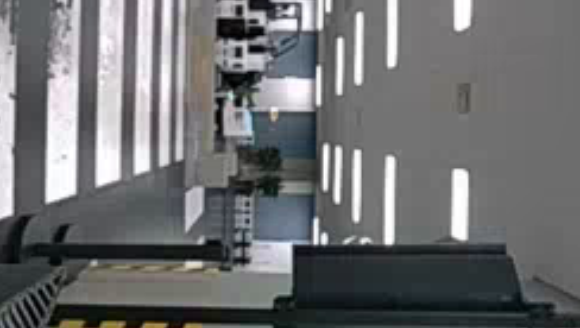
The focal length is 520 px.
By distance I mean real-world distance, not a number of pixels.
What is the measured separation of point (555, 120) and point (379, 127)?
459.3cm

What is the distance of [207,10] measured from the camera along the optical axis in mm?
7498

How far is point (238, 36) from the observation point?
31.524ft

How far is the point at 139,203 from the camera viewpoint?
431.7 centimetres

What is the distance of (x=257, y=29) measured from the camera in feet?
33.877

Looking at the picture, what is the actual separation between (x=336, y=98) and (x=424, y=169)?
597.1 centimetres

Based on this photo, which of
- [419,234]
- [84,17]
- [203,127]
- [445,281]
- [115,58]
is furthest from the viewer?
[203,127]

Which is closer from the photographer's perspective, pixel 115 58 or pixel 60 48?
pixel 60 48

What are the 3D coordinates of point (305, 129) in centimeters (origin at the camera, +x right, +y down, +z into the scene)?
(39.0, -96.1, 1411.7)

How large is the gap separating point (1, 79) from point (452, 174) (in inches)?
147.65

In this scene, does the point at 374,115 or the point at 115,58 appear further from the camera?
the point at 374,115

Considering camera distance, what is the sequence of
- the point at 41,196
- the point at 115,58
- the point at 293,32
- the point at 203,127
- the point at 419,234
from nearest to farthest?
the point at 41,196 → the point at 115,58 → the point at 419,234 → the point at 203,127 → the point at 293,32

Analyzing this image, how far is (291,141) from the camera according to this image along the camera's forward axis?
46.665ft

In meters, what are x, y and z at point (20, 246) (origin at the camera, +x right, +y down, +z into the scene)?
(-1.171, 0.357, 2.166)

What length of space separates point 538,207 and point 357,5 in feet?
21.400

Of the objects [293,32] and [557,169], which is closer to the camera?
[557,169]

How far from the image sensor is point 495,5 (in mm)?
3778

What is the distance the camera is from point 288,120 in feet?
46.414

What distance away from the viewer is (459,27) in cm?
440.0

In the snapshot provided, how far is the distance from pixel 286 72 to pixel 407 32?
7.739 meters

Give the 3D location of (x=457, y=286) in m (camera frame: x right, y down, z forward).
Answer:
(0.522, 0.383, 1.690)

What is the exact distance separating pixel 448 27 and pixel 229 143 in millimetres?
5848

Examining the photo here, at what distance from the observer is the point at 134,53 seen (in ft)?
13.135
